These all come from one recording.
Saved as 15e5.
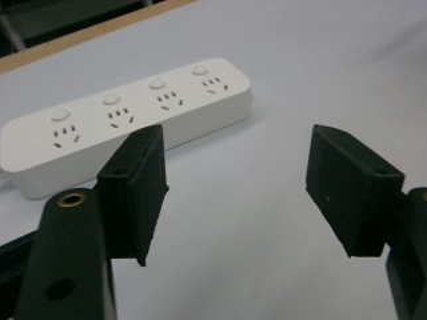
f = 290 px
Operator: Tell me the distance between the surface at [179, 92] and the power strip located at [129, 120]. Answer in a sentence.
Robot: Measured point to point, the surface at [179, 92] and the power strip located at [129, 120] are 5.2 cm apart.
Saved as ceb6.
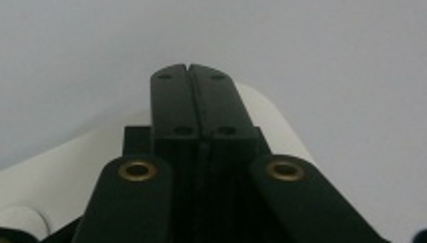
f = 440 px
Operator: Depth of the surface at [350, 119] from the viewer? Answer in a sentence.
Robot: Relative to the camera, the surface at [350, 119] sits at a depth of 16.2 cm.
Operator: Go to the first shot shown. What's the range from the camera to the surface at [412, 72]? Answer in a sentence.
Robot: The distance between the lens and the surface at [412, 72] is 31.1 cm.
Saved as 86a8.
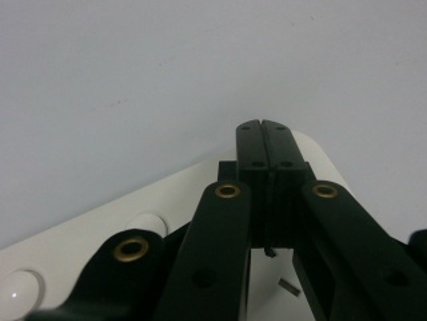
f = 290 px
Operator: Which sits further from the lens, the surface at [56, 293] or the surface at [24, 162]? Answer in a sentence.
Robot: In this photo, of the surface at [24, 162] and the surface at [56, 293], the more distant one is the surface at [24, 162].
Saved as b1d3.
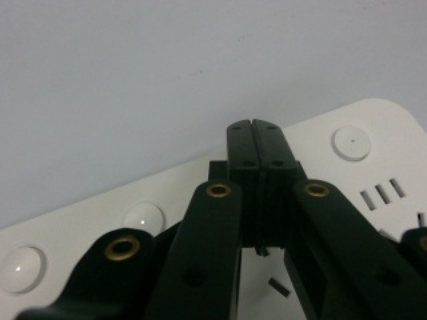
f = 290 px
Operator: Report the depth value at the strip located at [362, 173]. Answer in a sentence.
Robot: Seen from the camera, the strip located at [362, 173] lies at a depth of 10.8 cm.
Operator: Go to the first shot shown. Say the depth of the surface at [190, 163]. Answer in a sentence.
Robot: From the lens, the surface at [190, 163] is about 23.7 cm away.
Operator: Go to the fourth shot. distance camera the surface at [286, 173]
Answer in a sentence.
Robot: The camera sees the surface at [286, 173] at a depth of 7.9 cm.
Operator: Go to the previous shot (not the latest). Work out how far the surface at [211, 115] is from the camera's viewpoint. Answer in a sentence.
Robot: The distance from the camera to the surface at [211, 115] comes out to 15.8 cm.
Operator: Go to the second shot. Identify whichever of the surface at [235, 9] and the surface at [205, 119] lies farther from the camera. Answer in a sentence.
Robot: When the surface at [235, 9] and the surface at [205, 119] are compared by camera distance, the farther is the surface at [235, 9].
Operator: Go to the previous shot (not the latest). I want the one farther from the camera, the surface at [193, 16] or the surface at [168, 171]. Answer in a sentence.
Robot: Depth comparison of the surface at [193, 16] and the surface at [168, 171]: the farther is the surface at [193, 16].
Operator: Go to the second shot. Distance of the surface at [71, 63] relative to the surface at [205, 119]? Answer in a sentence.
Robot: The distance of the surface at [205, 119] from the surface at [71, 63] is about 8.3 cm.
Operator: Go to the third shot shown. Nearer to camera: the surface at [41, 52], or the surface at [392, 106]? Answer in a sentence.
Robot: For the surface at [41, 52] versus the surface at [392, 106], closer to the camera is the surface at [392, 106].
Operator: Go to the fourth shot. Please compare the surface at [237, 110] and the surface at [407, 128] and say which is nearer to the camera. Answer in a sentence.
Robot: Between the surface at [237, 110] and the surface at [407, 128], the one closer to the camera is the surface at [407, 128].
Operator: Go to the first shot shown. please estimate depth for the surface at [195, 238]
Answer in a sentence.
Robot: The z-distance from the camera to the surface at [195, 238] is 19.1 cm.
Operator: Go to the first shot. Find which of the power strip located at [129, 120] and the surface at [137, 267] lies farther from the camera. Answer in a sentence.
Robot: When the power strip located at [129, 120] and the surface at [137, 267] are compared by camera distance, the farther is the power strip located at [129, 120].
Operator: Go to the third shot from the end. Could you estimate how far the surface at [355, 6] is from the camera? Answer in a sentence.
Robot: The estimated depth of the surface at [355, 6] from the camera is 18.6 cm.
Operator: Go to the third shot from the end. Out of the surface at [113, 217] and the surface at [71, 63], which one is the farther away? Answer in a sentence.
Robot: Between the surface at [113, 217] and the surface at [71, 63], the object deeper in the scene is the surface at [71, 63].
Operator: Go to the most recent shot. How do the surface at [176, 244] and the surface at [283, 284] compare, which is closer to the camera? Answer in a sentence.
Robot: Measured from the camera, the closer of the surface at [176, 244] and the surface at [283, 284] is the surface at [176, 244].
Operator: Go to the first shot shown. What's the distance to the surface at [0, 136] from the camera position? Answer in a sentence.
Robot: Relative to the camera, the surface at [0, 136] sits at a depth of 22.4 cm.
